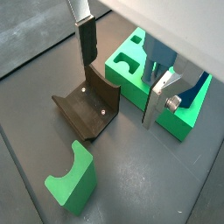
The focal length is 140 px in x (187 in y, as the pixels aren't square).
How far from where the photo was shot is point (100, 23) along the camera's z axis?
521 millimetres

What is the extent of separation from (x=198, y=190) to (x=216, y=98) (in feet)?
0.693

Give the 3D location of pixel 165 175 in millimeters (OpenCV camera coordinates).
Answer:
(113, 97, 277)

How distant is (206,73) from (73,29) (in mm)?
422

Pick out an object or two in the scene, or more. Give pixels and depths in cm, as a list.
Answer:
- board (179, 122): 28.5 cm

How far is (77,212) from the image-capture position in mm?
226

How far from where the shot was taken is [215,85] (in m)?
0.389

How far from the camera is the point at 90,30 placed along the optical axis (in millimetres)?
141

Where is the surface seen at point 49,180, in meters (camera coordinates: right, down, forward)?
(-0.077, 0.066, 0.174)

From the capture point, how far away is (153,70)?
343mm

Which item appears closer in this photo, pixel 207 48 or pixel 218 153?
pixel 207 48

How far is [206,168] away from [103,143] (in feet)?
0.729

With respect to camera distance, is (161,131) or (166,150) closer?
(166,150)

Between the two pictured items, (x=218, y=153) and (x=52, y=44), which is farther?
(x=52, y=44)

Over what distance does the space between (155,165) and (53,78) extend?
318 mm

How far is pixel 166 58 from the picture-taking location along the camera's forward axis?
0.249 m

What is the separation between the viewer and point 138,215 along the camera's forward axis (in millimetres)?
246

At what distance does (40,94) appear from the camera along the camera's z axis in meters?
0.364
